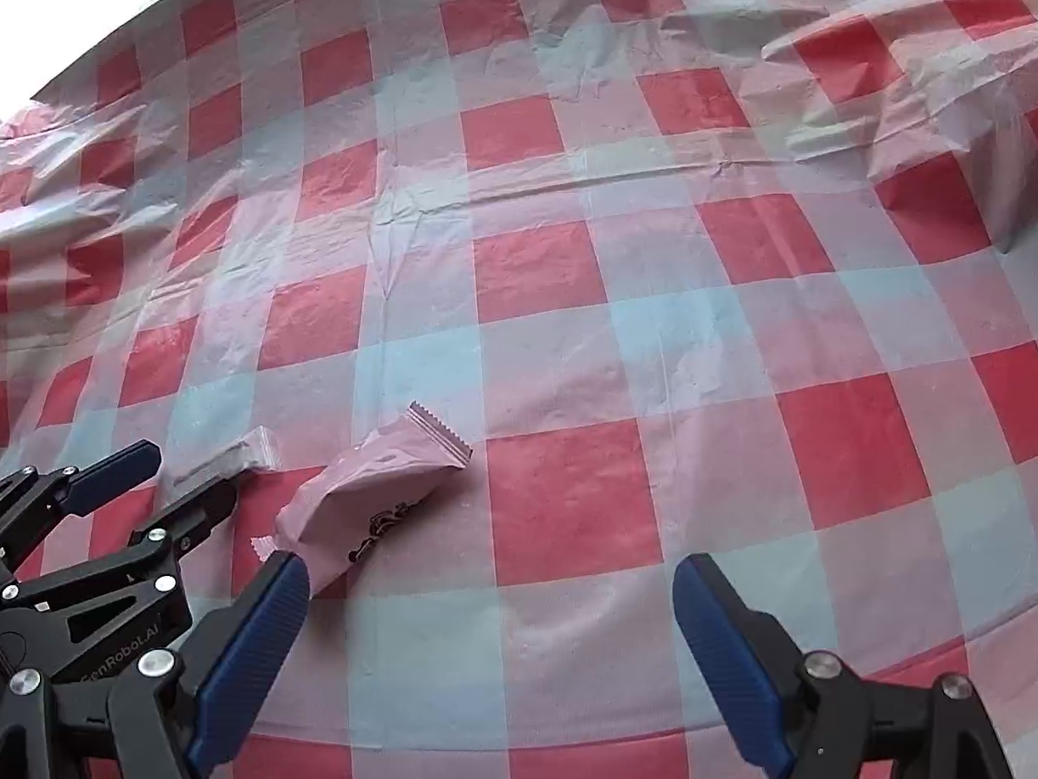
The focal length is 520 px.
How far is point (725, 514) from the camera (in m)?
0.163
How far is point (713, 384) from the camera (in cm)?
18.6
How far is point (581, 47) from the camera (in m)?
0.274
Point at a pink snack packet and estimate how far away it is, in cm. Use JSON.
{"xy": [335, 517], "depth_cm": 17.1}
